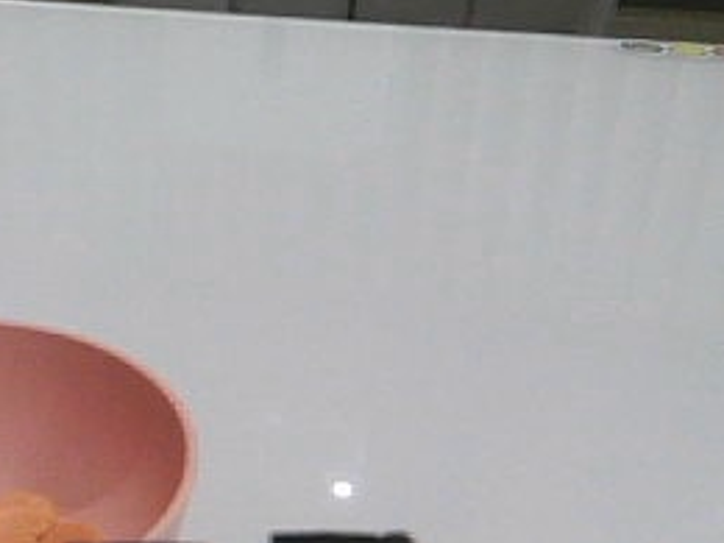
camera range to the point at (374, 96) - 0.784 m
spatial distance the point at (34, 32) to the point at (594, 34) - 0.583 m
the point at (385, 232) → the point at (591, 62) length - 0.300 m
which nearer the point at (619, 277) vs the point at (591, 62) - the point at (619, 277)
the point at (652, 168) vs the point at (594, 34) nearer - the point at (652, 168)
